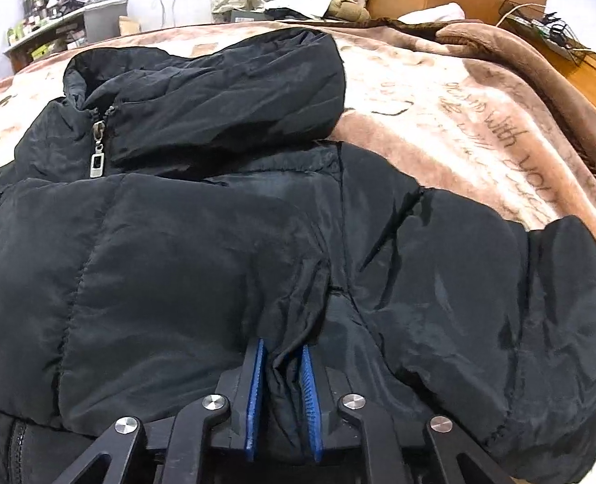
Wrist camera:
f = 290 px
Q1. Quick one: depth of pixel x=436, y=208?
A1. 162mm or so.

Q2. Quick one: depth of pixel x=71, y=90?
A2. 190mm or so.

Q3. Quick one: depth of pixel x=406, y=74?
A3. 496mm or so.

